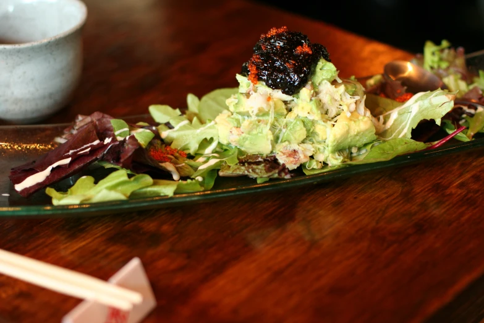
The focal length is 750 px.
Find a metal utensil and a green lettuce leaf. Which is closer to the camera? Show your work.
Metal utensil: at (413, 77), depth ≈ 58.8 cm
Green lettuce leaf: at (376, 154), depth ≈ 46.8 cm
Depths: 46.8 < 58.8
Closer to the camera: green lettuce leaf
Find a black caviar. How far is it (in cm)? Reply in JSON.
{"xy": [284, 60], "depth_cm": 46.8}
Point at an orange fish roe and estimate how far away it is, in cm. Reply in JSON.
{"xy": [165, 153], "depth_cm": 49.2}
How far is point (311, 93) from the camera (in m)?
0.471
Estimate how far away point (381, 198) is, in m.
0.471
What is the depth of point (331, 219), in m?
0.455
